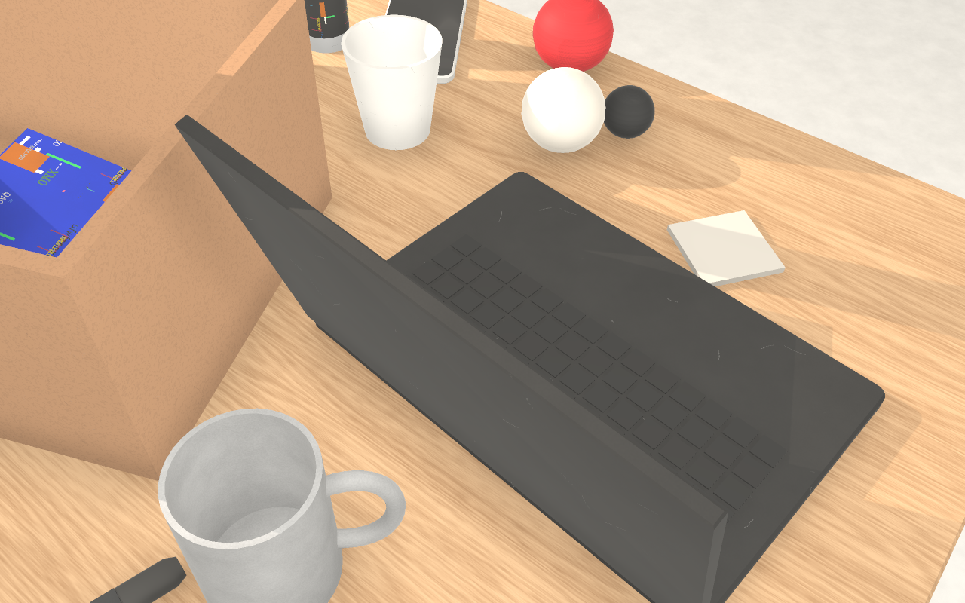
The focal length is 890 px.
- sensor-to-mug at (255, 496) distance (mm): 489
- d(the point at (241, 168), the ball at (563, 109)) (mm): 331
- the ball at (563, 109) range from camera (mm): 677
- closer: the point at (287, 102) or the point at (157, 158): point at (157, 158)
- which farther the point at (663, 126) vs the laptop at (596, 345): point at (663, 126)
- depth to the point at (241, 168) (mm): 408
